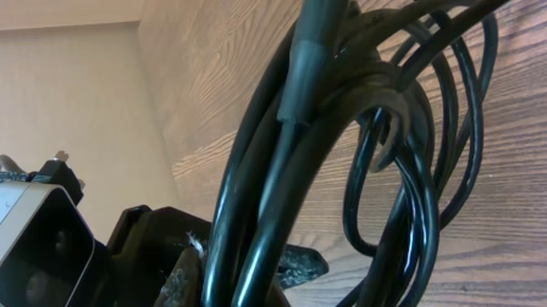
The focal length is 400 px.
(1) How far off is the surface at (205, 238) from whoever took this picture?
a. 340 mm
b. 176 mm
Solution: b
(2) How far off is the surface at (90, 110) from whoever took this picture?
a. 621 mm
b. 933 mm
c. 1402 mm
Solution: b
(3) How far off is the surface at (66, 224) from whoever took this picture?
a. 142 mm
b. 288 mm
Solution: a
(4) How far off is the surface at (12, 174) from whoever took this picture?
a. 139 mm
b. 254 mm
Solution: a
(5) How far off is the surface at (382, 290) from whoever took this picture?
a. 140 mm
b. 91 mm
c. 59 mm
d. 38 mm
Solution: a
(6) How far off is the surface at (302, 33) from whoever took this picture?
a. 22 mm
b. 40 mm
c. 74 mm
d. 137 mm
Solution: c
